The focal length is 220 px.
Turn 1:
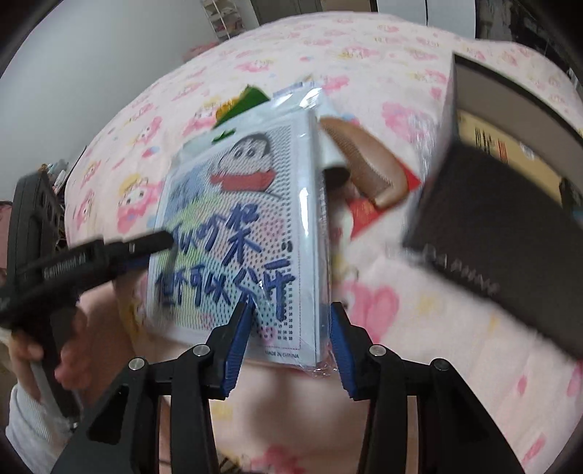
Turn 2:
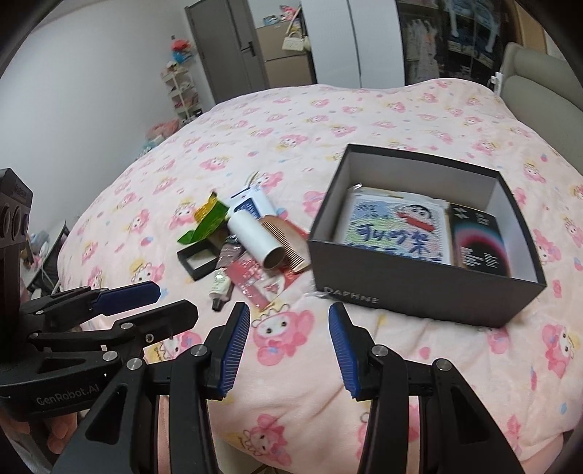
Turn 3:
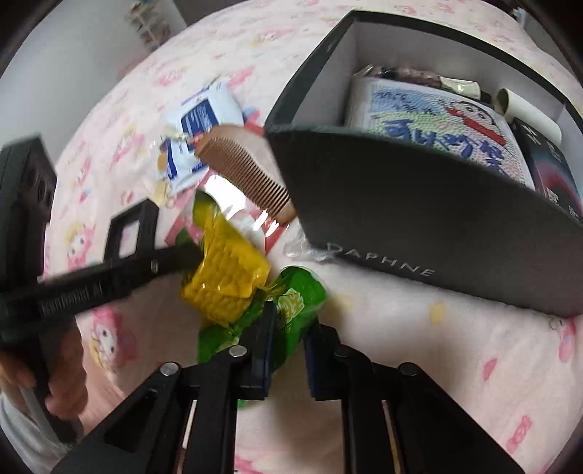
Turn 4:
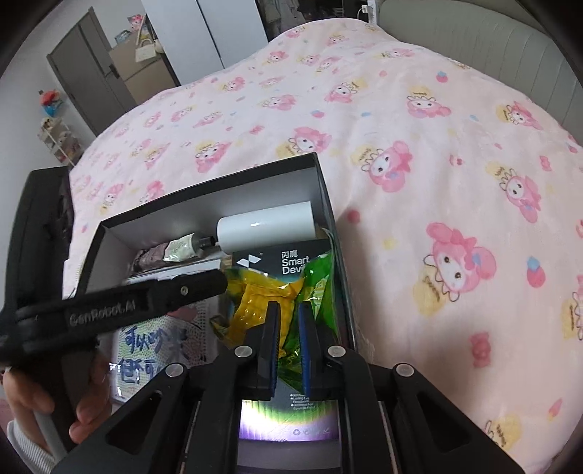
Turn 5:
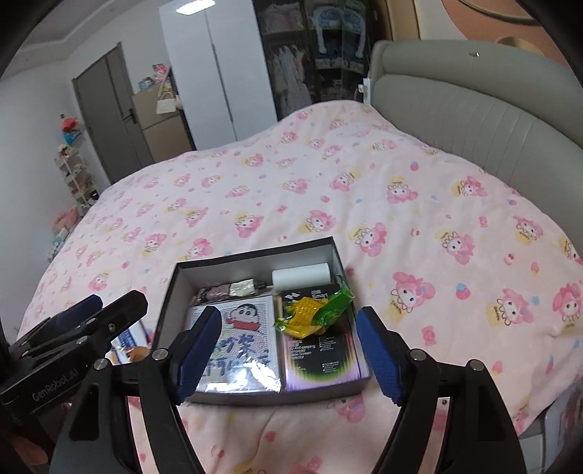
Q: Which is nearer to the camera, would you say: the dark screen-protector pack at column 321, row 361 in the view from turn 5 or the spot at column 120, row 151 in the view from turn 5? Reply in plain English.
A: The nearer to the camera, of the dark screen-protector pack at column 321, row 361 in the view from turn 5 and the spot at column 120, row 151 in the view from turn 5, is the dark screen-protector pack at column 321, row 361 in the view from turn 5.
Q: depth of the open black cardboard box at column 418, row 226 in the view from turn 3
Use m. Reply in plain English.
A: The z-distance from the camera to the open black cardboard box at column 418, row 226 in the view from turn 3 is 0.079 metres.
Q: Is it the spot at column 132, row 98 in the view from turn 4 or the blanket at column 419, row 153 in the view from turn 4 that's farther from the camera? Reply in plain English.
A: Between the spot at column 132, row 98 in the view from turn 4 and the blanket at column 419, row 153 in the view from turn 4, the one lying at greater depth is the spot at column 132, row 98 in the view from turn 4.
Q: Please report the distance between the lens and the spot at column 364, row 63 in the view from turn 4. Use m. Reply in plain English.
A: The spot at column 364, row 63 in the view from turn 4 is at a depth of 0.359 metres.
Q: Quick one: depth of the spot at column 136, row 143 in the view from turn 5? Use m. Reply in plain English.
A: The estimated depth of the spot at column 136, row 143 in the view from turn 5 from the camera is 2.004 metres.
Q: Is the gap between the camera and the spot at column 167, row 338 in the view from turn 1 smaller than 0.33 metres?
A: Yes
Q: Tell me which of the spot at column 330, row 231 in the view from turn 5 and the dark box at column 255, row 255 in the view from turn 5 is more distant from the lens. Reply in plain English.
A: Depth comparison of the spot at column 330, row 231 in the view from turn 5 and the dark box at column 255, row 255 in the view from turn 5: the farther is the spot at column 330, row 231 in the view from turn 5.
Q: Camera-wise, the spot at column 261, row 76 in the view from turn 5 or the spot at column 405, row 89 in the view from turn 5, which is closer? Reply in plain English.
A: Between the spot at column 261, row 76 in the view from turn 5 and the spot at column 405, row 89 in the view from turn 5, the lens is nearest to the spot at column 405, row 89 in the view from turn 5.
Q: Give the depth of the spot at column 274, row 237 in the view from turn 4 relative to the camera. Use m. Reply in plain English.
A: From the lens, the spot at column 274, row 237 in the view from turn 4 is about 0.219 metres away.
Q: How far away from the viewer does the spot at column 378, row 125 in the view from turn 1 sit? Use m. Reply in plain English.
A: Relative to the camera, the spot at column 378, row 125 in the view from turn 1 sits at a depth of 0.212 metres.
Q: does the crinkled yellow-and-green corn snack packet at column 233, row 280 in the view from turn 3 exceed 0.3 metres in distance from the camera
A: No
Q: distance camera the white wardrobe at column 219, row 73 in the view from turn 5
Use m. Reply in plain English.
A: The estimated depth of the white wardrobe at column 219, row 73 in the view from turn 5 from the camera is 1.361 metres.
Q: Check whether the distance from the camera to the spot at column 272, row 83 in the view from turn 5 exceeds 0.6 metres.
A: Yes
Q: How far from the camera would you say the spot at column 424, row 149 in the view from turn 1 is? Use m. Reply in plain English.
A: The distance between the camera and the spot at column 424, row 149 in the view from turn 1 comes out to 0.186 metres.
